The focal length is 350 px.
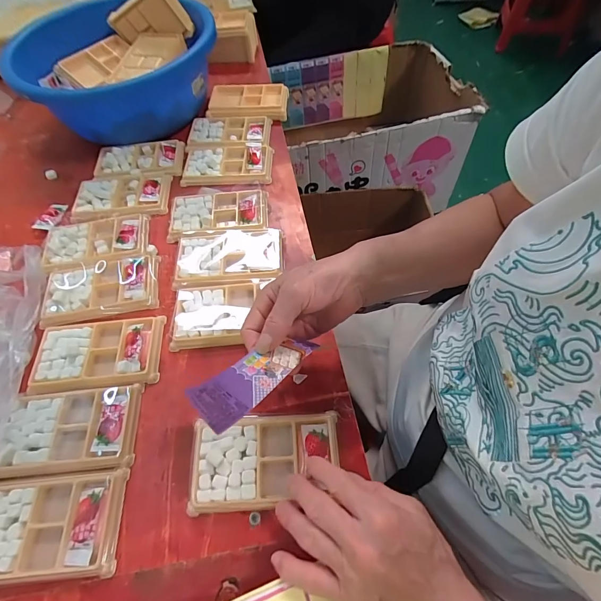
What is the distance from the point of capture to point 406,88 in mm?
1018

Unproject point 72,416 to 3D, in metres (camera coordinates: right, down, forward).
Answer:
(-0.231, 0.117, 0.352)

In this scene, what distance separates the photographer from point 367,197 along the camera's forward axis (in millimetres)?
846

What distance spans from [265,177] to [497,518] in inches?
18.93

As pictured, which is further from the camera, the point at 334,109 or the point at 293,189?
the point at 334,109

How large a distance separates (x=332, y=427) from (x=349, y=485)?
73 mm

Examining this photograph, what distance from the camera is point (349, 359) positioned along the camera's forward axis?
50.9 cm

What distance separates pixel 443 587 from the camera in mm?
229

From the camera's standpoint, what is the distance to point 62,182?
0.546 metres

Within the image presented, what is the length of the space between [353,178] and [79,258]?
622 mm

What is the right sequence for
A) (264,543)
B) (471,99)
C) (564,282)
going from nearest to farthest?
(564,282)
(264,543)
(471,99)

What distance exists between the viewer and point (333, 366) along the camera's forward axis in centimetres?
37.3

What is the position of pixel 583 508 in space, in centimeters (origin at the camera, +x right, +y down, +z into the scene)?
(14.3, 10.5, 17.6)

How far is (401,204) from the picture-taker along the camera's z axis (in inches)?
33.33

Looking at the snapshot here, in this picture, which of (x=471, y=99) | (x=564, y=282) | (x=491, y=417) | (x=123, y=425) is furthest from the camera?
(x=471, y=99)

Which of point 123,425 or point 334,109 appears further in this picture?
point 334,109

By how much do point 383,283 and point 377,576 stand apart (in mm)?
219

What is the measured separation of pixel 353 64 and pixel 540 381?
1010 millimetres

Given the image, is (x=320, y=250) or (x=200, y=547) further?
(x=320, y=250)

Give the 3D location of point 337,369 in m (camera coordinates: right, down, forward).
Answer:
(0.039, 0.074, 0.371)

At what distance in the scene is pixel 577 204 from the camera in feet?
0.669

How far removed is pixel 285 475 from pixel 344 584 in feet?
0.318

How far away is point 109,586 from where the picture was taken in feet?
0.940
